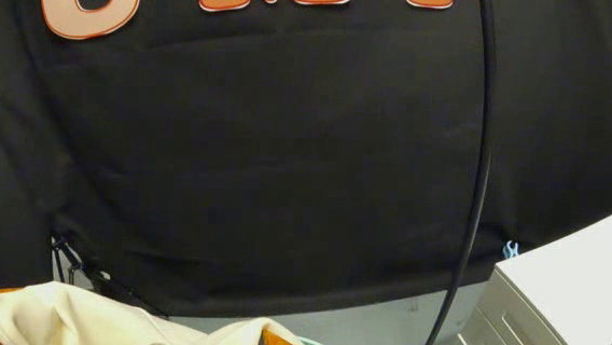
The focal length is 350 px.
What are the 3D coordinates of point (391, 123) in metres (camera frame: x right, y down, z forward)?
(0.225, -0.141, 0.867)

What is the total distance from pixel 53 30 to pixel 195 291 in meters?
0.992

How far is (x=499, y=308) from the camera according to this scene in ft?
1.907

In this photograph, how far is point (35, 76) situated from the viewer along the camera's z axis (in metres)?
0.674

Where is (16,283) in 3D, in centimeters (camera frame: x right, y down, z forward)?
(-85.9, 39.6, 71.9)

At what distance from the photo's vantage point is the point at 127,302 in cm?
98.2

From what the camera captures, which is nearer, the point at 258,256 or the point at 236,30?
the point at 236,30

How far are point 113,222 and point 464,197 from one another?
1.068 m

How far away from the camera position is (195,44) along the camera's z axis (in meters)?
0.709

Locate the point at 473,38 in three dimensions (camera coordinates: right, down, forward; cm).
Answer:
(49.1, -41.7, 82.2)

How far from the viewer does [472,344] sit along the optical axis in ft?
2.147

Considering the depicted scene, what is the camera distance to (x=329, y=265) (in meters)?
1.043

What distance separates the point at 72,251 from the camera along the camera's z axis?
34.49 inches

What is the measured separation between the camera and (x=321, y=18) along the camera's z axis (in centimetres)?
73.5

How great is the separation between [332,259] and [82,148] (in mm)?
814

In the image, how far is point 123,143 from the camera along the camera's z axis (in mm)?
781

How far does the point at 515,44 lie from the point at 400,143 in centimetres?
57.5

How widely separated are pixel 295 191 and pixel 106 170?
0.515 m

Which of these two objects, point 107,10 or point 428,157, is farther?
point 428,157

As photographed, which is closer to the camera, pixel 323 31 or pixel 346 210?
pixel 323 31

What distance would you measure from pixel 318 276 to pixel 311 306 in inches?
5.89
